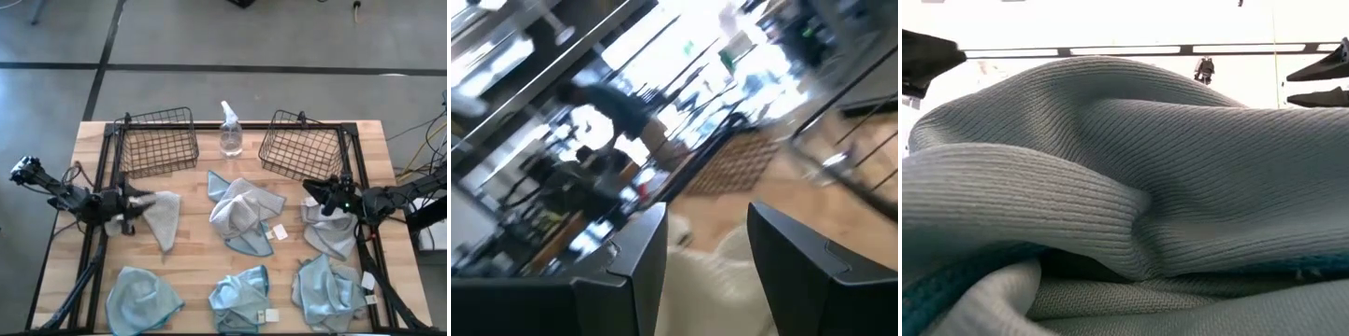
Input: Determine the axial distance between the fingertips and the grey towel @ (711, 270). [centimeters]
Output: 14.8 centimetres
Input: Work out whether, in its camera frame, the gripper shifts up or down to point straight at the grey towel @ (711, 270).
Output: down
